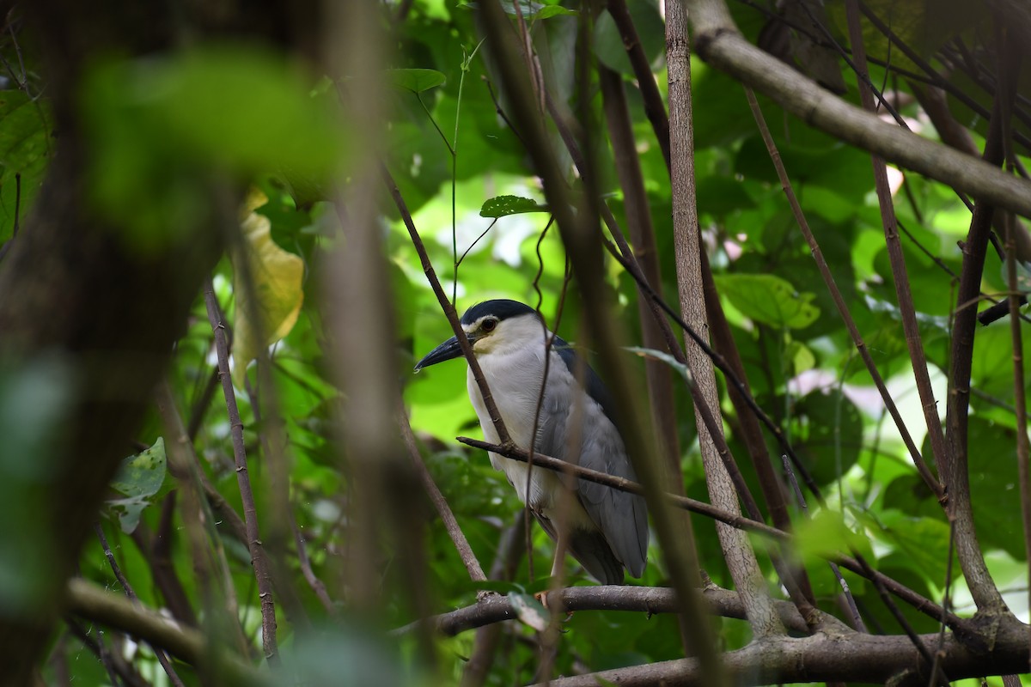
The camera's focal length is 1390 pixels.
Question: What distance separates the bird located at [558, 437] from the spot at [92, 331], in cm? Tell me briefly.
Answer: Straight-line distance, the bird located at [558, 437] to the spot at [92, 331]: 91.5 cm.

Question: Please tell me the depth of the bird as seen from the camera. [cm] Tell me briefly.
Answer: The camera sees the bird at a depth of 169.3 cm.

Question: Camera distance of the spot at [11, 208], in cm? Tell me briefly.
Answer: Measured from the camera, the spot at [11, 208] is 128.8 cm away.

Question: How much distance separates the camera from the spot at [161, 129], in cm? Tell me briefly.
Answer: The spot at [161, 129] appears at a camera distance of 76.1 cm.

